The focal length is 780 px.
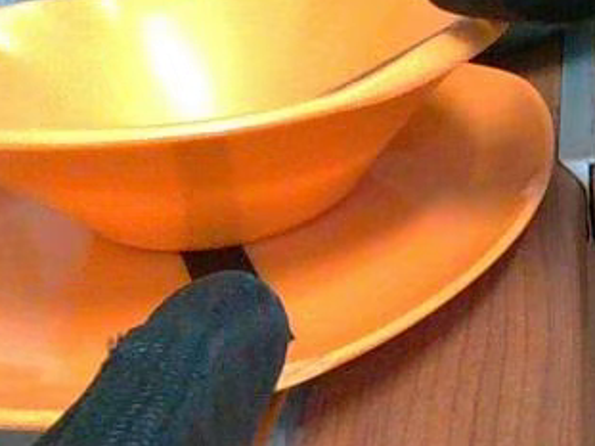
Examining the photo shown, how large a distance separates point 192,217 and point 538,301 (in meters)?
0.094

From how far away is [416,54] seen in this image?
18.1 cm

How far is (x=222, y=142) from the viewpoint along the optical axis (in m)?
0.166

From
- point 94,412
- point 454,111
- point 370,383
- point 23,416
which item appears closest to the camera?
point 94,412

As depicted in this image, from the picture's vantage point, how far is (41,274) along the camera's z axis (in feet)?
0.756

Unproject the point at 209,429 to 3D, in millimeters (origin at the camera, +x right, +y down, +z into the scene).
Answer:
(-8, 20, 75)

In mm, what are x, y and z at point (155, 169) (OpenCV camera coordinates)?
(-30, -12, 176)

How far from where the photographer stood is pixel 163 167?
0.574 feet

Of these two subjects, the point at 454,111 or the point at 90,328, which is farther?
the point at 454,111

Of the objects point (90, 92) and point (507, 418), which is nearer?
point (507, 418)

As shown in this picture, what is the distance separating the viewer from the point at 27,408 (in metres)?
0.160

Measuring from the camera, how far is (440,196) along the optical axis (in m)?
0.238

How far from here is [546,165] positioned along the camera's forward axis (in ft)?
0.741

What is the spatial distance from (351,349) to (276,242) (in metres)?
0.075

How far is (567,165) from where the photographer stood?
26.3 cm

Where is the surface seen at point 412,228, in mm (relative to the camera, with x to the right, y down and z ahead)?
(34, 2, 225)

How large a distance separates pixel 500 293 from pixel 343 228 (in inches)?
2.05

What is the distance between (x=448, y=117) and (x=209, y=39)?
9.9 cm

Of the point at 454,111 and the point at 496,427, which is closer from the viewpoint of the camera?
the point at 496,427

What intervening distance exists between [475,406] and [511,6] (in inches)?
3.70

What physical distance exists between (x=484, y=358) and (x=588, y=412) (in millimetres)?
28

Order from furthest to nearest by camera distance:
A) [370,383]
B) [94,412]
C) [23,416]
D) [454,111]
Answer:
[454,111], [370,383], [23,416], [94,412]

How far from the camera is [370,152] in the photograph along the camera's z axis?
0.692ft
